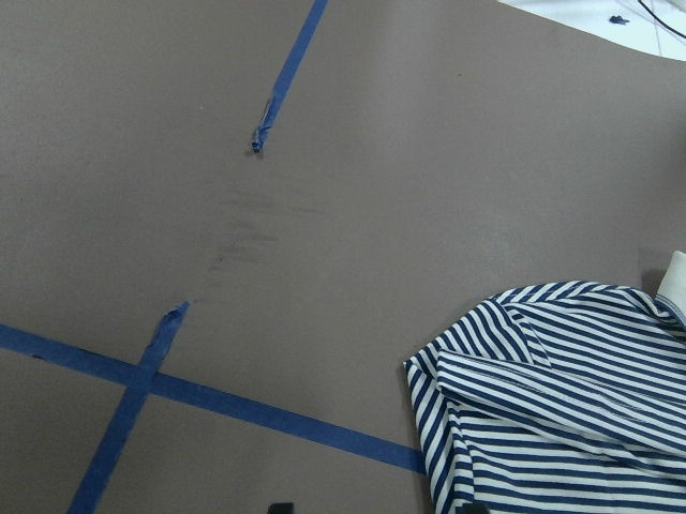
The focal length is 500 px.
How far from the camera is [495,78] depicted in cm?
39.3

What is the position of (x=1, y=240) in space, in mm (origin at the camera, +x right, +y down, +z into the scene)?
(-173, -10, 251)

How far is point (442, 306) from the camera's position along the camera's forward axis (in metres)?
0.283

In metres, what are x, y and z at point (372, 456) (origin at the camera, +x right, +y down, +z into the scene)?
(0.014, 0.093, 0.235)

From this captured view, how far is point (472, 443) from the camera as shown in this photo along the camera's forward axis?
243 millimetres

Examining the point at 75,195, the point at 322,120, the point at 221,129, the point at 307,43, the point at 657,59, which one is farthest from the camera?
the point at 657,59

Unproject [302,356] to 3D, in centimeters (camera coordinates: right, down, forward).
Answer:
(-2.1, 4.9, 25.2)

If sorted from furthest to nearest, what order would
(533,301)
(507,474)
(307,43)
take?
1. (307,43)
2. (533,301)
3. (507,474)

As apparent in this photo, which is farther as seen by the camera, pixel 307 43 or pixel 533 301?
pixel 307 43

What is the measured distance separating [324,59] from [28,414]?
28.9 cm

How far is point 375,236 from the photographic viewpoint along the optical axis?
297 millimetres

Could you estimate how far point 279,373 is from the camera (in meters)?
0.245

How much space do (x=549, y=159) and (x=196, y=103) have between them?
0.247 meters

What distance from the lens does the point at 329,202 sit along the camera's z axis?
0.302 metres

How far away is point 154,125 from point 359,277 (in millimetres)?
157

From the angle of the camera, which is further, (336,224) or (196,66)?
(196,66)

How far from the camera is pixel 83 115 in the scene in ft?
0.982

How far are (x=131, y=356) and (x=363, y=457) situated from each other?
120mm

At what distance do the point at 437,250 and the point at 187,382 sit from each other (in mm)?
160

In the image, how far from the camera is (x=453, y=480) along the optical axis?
232 mm

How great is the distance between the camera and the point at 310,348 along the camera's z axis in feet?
0.834

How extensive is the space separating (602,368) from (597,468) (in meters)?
0.054

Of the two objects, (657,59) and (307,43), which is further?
(657,59)
